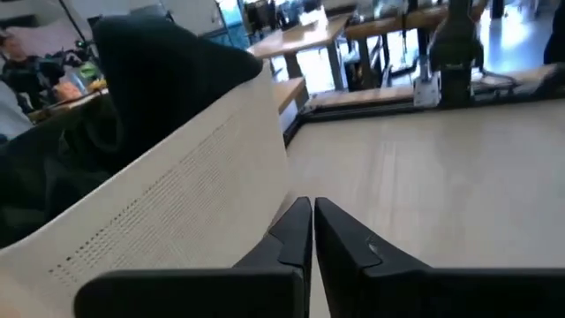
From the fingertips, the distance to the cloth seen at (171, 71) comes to 0.231 m.
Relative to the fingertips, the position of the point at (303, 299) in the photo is lower.
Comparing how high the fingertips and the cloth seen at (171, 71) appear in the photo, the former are lower.
